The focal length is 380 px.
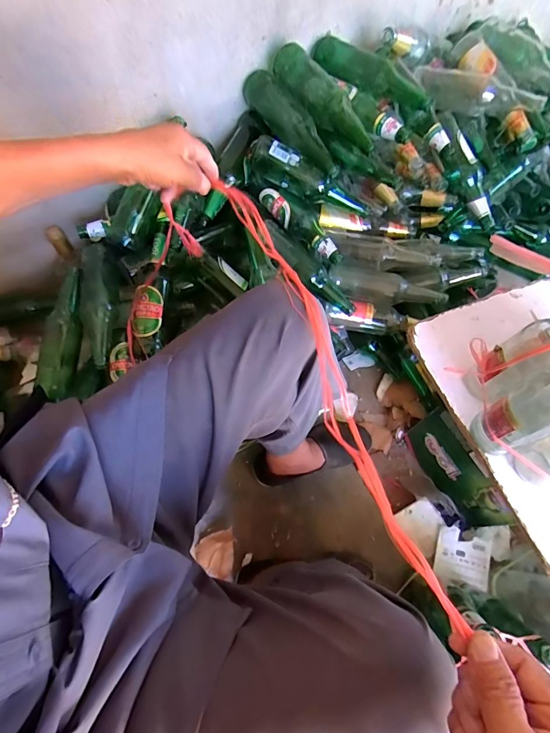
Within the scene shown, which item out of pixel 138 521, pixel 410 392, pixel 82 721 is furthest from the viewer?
pixel 410 392

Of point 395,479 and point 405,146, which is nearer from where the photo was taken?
point 405,146

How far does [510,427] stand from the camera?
0.477 m

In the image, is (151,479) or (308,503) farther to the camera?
(308,503)

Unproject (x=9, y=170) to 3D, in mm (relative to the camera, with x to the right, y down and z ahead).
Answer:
(-249, -184, 354)

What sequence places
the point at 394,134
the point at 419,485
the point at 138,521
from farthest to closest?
the point at 419,485
the point at 394,134
the point at 138,521

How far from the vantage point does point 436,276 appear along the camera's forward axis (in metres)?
0.868

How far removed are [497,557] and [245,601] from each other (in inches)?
23.56

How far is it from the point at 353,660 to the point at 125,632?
0.198 meters

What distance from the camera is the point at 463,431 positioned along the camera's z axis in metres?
0.578

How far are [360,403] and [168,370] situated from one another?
57.6 centimetres

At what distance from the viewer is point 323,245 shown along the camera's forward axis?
2.496ft

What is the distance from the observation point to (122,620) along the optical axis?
0.342 m

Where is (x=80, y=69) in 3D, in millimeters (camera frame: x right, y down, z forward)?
(-321, -490, 621)

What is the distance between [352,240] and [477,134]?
358 millimetres

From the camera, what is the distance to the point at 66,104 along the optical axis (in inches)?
25.34

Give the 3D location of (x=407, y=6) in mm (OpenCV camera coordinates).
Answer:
(277, -754, 789)

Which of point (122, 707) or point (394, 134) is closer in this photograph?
point (122, 707)

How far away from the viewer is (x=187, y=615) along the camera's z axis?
15.27 inches

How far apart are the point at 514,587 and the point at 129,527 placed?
0.676m

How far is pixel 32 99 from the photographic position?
61.7 centimetres

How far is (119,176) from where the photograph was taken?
41.7cm

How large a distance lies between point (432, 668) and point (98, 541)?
0.954 feet
